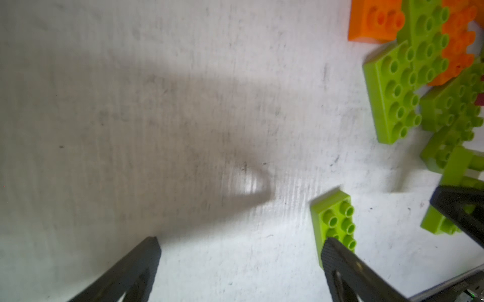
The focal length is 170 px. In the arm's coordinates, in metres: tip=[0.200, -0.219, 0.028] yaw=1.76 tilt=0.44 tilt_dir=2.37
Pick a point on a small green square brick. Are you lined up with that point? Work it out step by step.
Small green square brick: pixel (331, 210)
Where the gripper would land: (231, 225)
Offset right in the image ≈ 0.076 m
Offset up in the image ≈ 0.001 m
Image right, in the arm's axes = (cos(yaw), sin(yaw)) = (cos(1.76), sin(1.76)) = (-0.188, 0.982)
Image up, in the arm's axes = (-sin(yaw), cos(yaw)) = (-0.982, -0.188)
Move = offset right × image right + offset up × image up = 0.076 × (-0.188, 0.982) + 0.001 × (-0.982, -0.188) = (-0.015, 0.074) m
New position = tip + move = (0.200, -0.219) + (-0.015, 0.074) = (0.185, -0.145) m
Length of the move = √((-0.015)² + 0.074²) = 0.076 m
Lined up (within 0.02 m)? 0.076 ≥ 0.02, so no
